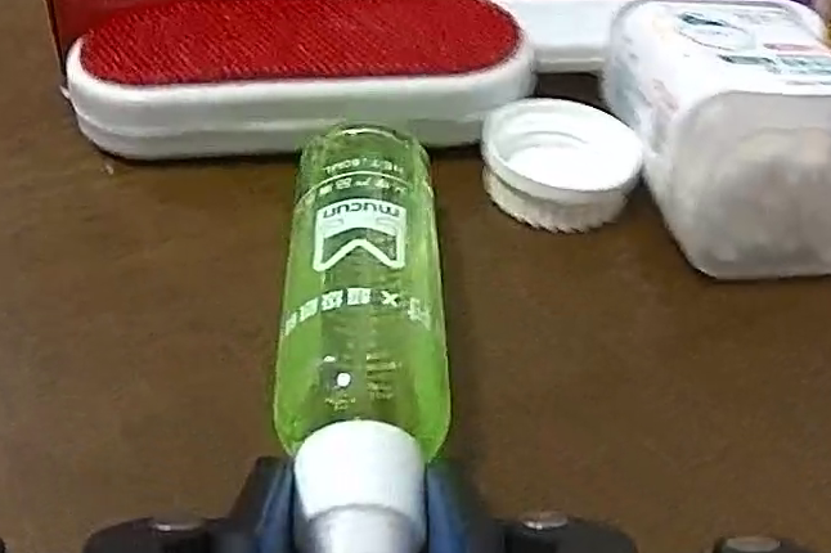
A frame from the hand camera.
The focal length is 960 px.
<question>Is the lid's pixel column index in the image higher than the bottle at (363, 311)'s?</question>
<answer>yes</answer>
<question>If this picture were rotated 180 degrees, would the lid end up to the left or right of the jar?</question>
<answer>right</answer>
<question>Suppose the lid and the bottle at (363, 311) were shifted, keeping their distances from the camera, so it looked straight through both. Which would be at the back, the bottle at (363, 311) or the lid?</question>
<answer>the lid</answer>
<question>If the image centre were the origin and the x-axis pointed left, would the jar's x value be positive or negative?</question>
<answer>negative</answer>
